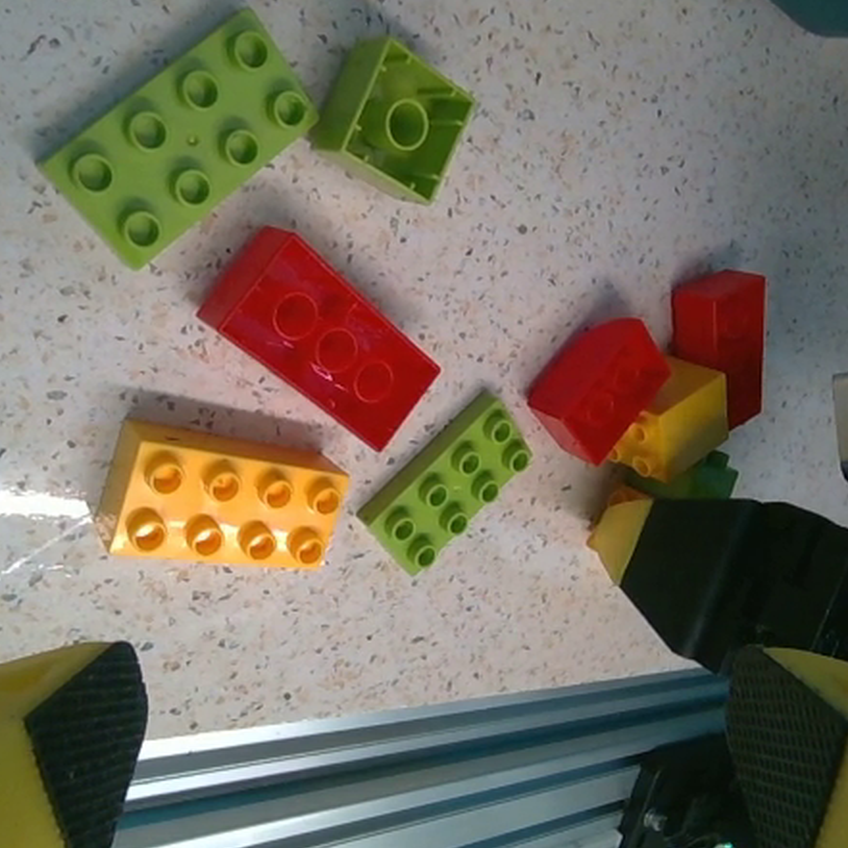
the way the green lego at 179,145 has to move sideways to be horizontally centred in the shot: right.
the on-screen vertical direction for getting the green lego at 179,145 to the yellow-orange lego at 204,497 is down
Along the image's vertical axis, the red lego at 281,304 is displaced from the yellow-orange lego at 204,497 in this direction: up.
